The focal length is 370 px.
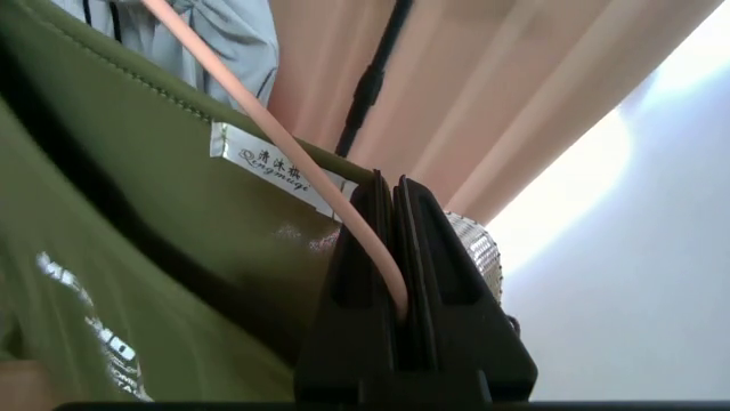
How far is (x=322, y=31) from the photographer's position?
0.706 m

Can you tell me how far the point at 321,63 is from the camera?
0.758m
